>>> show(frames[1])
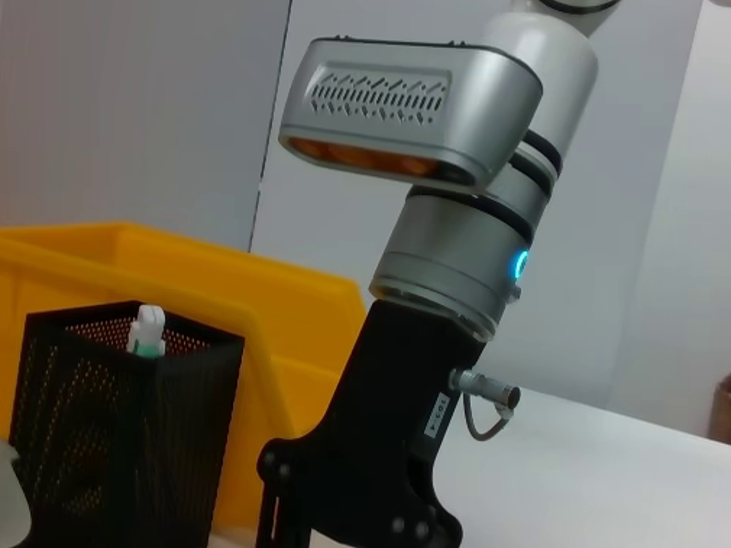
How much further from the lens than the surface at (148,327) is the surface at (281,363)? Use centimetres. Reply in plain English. About 21.1 centimeters.
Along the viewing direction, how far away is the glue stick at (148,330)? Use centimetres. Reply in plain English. 36.1 centimeters from the camera.
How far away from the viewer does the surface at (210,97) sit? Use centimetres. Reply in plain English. The camera is 81.6 centimeters from the surface at (210,97).
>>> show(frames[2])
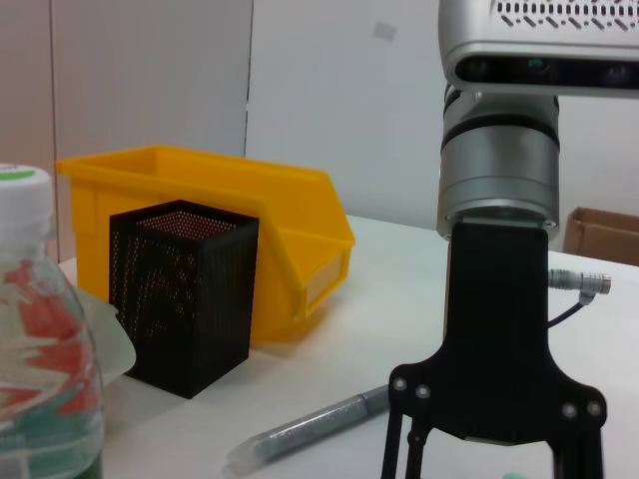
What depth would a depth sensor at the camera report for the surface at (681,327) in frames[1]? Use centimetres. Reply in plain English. Somewhere near 277.7 centimeters.
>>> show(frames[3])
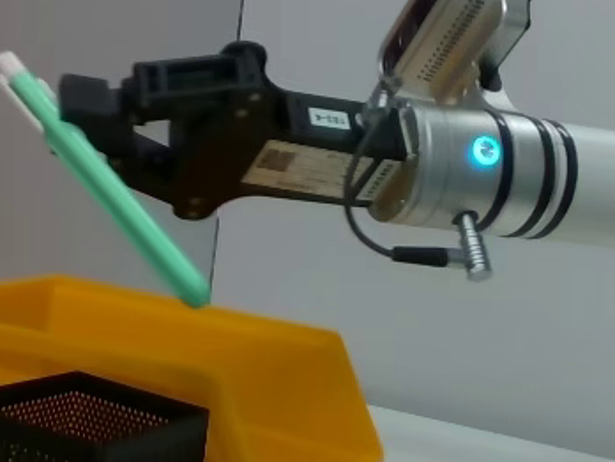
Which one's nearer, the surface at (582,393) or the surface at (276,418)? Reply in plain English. Going with the surface at (276,418).
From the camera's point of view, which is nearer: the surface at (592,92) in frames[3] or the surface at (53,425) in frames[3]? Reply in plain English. Going with the surface at (53,425) in frames[3].
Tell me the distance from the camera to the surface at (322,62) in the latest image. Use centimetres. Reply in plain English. I'd say 93.0 centimeters.
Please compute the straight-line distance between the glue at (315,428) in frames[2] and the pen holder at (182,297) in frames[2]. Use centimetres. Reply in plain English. It's about 11.4 centimeters.
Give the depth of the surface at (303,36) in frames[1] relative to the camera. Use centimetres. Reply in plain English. I'd estimate 91.8 centimeters.
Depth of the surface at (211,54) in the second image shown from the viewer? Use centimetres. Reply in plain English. Looks like 80.6 centimeters.
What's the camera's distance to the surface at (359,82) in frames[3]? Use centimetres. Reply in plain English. The camera is 92.1 centimeters from the surface at (359,82) in frames[3].
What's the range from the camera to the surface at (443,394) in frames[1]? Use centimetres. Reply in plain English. The camera is 33.4 centimeters from the surface at (443,394) in frames[1].
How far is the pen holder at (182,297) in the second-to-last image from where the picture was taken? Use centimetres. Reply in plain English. Somewhere near 37.9 centimeters.
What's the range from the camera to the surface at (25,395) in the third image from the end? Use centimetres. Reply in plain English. 39.1 centimeters, roughly.
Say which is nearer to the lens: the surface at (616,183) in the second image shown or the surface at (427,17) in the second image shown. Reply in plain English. That would be the surface at (427,17) in the second image shown.
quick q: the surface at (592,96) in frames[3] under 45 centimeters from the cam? No.
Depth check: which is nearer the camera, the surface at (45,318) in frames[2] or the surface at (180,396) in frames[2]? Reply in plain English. The surface at (45,318) in frames[2] is closer.
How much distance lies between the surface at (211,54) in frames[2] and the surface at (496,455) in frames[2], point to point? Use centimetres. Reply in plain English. Close to 62.4 centimeters.
